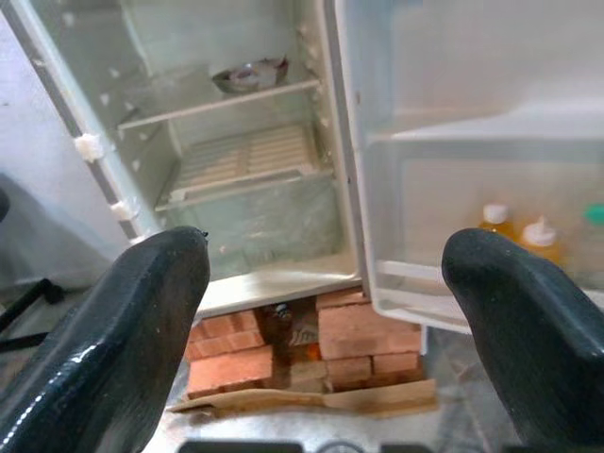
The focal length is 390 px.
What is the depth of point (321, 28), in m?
0.536
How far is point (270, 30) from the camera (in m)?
0.850
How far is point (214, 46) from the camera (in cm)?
85.9
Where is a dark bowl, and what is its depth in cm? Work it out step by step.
Position in the image: (248, 74)
Edge pixels: (216, 86), (287, 68)
Apparent size = sqrt((287 - 216)^2 + (86 - 68)^2) = 73 px
True size: about 13.6 cm
Depth = focal length * true size / apparent size = 390 * 13.6 / 73 = 72.7 cm
